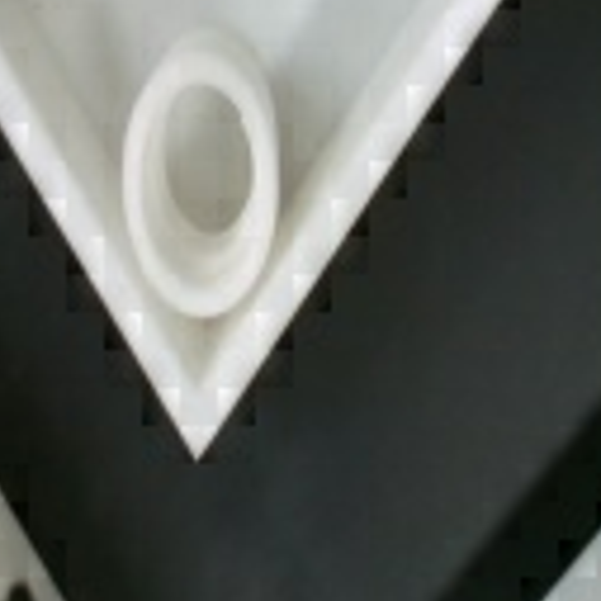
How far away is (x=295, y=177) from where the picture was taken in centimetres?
18.1

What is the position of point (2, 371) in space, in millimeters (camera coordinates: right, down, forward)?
(-74, 10, 187)

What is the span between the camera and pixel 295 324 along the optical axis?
0.618ft

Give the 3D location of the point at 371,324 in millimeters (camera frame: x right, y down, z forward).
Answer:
(18, 3, 189)

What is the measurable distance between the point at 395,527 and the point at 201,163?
0.244 feet

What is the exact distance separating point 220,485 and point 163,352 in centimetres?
4.6

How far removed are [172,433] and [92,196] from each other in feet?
0.16

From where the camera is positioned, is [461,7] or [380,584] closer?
[461,7]

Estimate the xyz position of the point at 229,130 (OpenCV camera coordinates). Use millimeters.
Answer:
(-17, -23, 179)

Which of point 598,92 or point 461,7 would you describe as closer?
point 461,7

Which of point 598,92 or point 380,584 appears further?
point 380,584

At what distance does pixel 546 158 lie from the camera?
0.18 m

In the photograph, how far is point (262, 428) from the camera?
193 mm

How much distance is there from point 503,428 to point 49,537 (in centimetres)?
11.9

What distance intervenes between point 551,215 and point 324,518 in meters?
0.07

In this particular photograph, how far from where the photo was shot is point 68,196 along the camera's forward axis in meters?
0.15

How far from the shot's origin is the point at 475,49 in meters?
0.18

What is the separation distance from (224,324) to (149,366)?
1.7 centimetres

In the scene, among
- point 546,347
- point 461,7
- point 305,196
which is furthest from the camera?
point 546,347

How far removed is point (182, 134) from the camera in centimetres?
17.9

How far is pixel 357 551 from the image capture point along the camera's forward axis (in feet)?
0.66

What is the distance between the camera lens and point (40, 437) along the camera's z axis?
7.51 inches

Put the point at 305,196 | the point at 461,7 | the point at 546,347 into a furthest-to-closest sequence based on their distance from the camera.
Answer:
the point at 546,347, the point at 305,196, the point at 461,7
